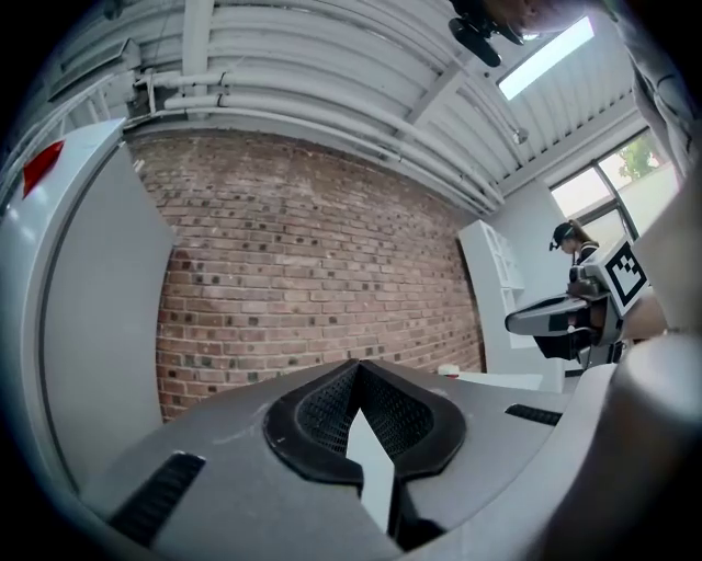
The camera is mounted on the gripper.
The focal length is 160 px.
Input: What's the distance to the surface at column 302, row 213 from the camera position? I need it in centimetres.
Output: Approximately 87.9 cm.
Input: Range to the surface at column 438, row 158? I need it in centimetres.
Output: Approximately 138.5 cm.
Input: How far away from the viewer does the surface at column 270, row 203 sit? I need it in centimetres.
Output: Approximately 81.0 cm.
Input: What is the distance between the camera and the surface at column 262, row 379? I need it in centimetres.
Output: Approximately 57.2 cm.
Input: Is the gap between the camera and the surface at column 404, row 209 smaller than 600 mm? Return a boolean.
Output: False
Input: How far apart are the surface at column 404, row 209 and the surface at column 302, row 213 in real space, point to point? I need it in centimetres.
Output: Approximately 84.8 cm.
